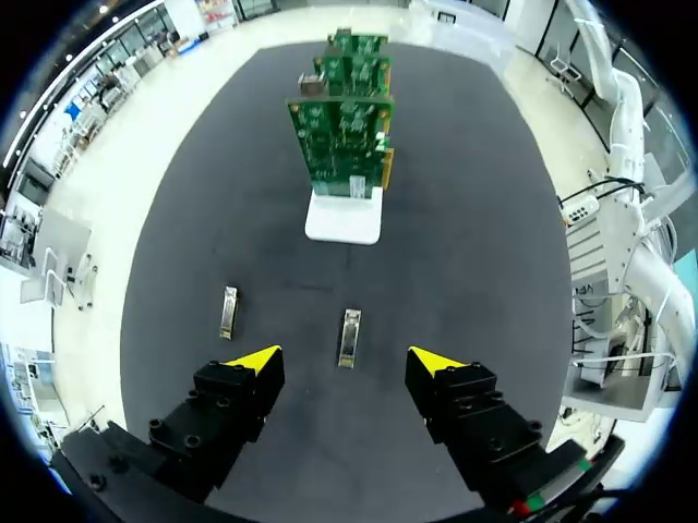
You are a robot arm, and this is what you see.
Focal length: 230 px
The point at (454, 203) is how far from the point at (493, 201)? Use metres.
~0.064 m.

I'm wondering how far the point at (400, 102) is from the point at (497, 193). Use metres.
~0.217 m.

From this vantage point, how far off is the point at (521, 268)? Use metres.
~0.230 m.

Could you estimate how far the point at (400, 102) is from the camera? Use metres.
~0.310 m.

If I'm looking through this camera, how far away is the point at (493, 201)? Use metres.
~0.255 m.

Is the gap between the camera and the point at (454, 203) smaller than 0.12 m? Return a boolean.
False

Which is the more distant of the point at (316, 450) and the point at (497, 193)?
The point at (497, 193).

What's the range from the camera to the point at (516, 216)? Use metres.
~0.249 m.

